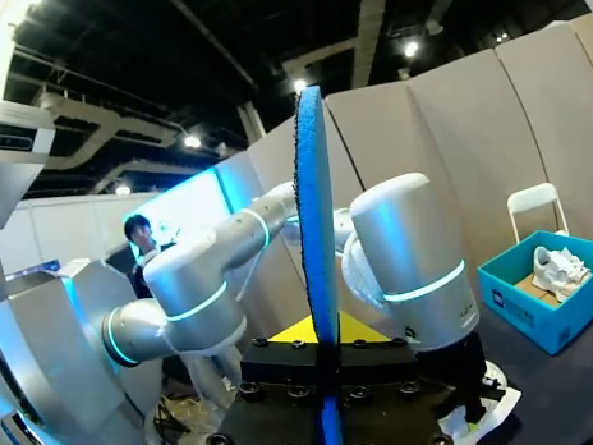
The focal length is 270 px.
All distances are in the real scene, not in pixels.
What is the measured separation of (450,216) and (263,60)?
4142 millimetres

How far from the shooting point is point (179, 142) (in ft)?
16.76

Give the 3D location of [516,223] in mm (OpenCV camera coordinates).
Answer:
(1665, 18, 1546)

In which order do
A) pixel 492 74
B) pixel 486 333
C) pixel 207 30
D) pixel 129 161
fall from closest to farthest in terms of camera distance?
pixel 486 333, pixel 492 74, pixel 207 30, pixel 129 161

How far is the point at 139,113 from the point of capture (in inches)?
156.08

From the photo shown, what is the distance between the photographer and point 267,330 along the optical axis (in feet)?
7.20

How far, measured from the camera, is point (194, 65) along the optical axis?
3.61 m

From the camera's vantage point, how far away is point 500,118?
4.774 feet

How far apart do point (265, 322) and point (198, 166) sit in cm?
440.4

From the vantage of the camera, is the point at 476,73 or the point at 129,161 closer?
the point at 476,73

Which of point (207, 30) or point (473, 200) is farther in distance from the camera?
point (207, 30)

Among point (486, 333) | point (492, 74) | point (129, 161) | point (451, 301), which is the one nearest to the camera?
point (451, 301)

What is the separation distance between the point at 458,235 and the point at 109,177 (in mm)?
5804

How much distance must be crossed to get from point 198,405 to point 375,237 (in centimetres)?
270.8

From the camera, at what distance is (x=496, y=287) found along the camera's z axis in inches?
23.02

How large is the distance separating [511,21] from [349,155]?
4.78 m

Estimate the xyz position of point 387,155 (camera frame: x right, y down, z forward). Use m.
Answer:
(0.603, -0.449, 1.682)

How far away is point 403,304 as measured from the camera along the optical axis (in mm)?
245

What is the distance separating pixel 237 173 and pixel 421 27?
466.4cm

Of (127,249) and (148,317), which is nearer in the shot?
(148,317)

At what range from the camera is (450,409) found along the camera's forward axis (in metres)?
0.21

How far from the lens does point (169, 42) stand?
114.08 inches

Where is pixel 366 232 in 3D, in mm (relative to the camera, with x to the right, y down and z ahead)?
(69, 10, 260)
